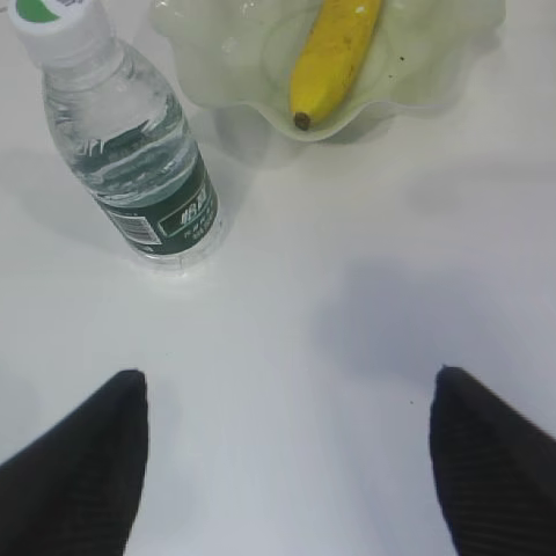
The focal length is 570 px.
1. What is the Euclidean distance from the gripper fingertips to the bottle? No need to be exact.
~0.16 m.
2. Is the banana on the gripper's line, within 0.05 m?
No.
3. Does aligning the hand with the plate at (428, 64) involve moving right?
Yes.
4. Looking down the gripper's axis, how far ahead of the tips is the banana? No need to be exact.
~0.28 m.
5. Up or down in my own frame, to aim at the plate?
Up.
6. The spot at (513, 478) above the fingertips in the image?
No.
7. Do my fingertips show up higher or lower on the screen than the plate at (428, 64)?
Lower.
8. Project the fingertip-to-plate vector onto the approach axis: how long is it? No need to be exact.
~0.30 m.
